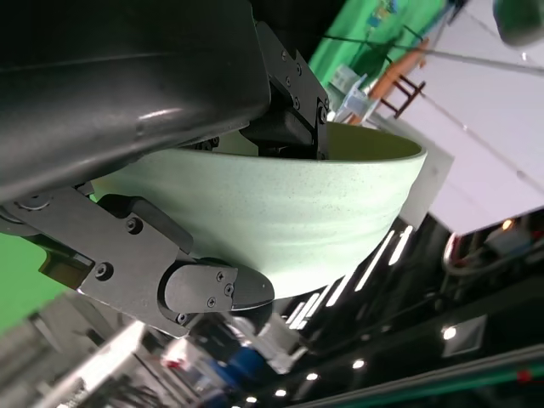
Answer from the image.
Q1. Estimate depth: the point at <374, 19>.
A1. Measured from the camera, the point at <374, 19> is 743 mm away.

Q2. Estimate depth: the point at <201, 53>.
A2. Measured from the camera, the point at <201, 53> is 70 mm away.

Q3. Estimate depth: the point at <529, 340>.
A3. Measured from the camera, the point at <529, 340> is 2961 mm away.

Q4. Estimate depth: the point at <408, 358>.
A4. Measured from the camera, the point at <408, 358> is 4032 mm away.

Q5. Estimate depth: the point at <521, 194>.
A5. Measured from the camera, the point at <521, 194> is 1744 mm away.

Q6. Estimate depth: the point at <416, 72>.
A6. Measured from the camera, the point at <416, 72> is 1722 mm away.

